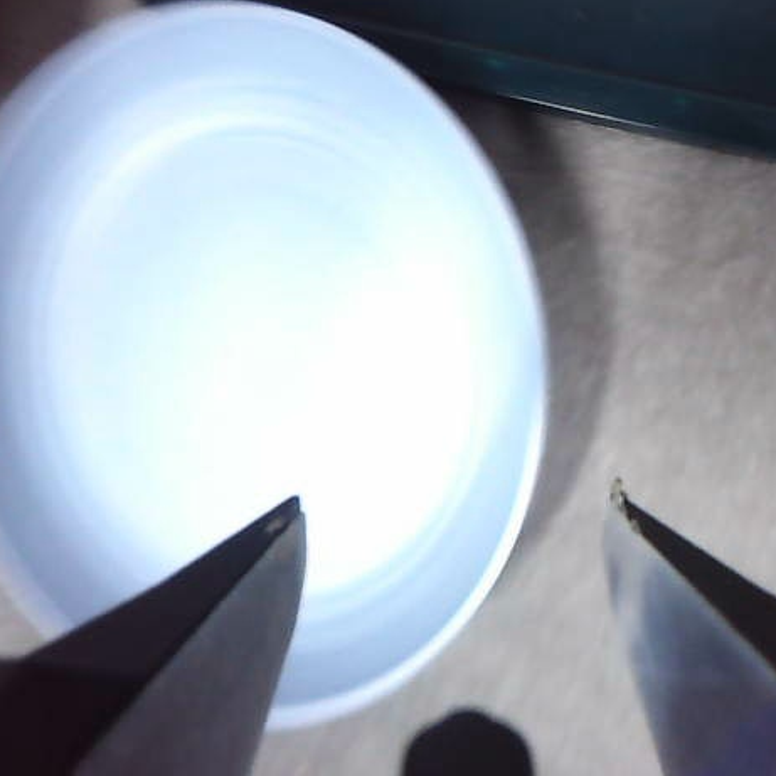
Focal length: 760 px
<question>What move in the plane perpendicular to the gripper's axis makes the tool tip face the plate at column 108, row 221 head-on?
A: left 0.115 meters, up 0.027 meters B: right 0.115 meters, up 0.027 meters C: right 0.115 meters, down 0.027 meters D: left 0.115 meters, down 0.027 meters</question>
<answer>A</answer>
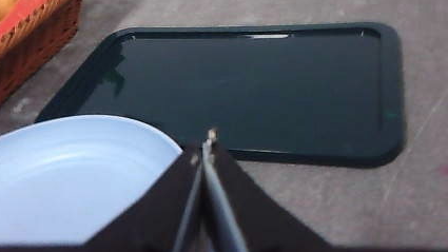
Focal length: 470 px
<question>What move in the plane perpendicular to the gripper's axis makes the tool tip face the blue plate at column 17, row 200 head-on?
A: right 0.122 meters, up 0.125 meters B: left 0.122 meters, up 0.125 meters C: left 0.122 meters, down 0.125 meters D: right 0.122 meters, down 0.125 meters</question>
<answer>C</answer>
